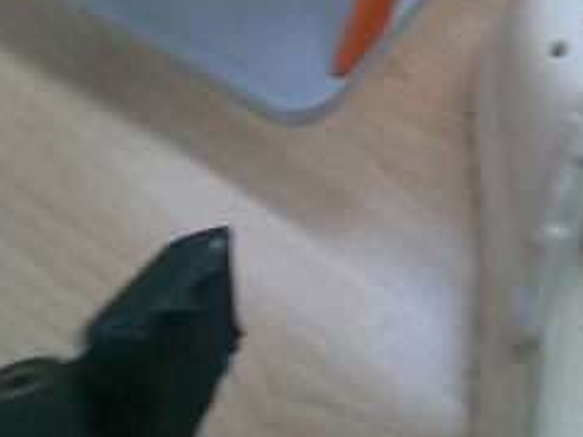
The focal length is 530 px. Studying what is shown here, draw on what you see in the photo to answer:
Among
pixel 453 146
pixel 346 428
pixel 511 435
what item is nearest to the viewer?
pixel 511 435

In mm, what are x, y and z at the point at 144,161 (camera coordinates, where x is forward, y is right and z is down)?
(265, -68, -27)

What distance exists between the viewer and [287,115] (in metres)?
0.26

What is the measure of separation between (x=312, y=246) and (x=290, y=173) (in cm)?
3.8

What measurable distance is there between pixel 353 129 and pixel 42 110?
0.514 feet

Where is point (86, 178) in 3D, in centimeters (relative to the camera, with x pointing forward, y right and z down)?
(26.6, -9.5, -1.9)

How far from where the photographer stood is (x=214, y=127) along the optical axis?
267 millimetres

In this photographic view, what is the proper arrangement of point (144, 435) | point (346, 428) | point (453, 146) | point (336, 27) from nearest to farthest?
point (144, 435), point (346, 428), point (453, 146), point (336, 27)

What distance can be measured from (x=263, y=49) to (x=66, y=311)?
0.15 m

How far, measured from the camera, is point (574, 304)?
0.656 feet

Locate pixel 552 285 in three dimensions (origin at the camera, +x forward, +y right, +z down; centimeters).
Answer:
(14.0, 7.4, 1.9)

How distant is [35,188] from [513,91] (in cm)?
21.9

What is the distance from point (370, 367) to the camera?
0.21 m

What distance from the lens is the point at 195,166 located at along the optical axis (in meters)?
0.26

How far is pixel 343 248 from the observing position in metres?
0.23

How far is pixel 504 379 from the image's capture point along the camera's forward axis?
0.18 meters

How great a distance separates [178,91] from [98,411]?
23.1 centimetres

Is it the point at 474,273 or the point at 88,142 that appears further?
the point at 88,142

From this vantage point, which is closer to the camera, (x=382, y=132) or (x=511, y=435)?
(x=511, y=435)

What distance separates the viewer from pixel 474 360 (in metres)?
0.20

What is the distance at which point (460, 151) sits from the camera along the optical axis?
0.24 m

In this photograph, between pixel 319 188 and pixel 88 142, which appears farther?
pixel 88 142

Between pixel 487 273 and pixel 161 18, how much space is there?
214 mm
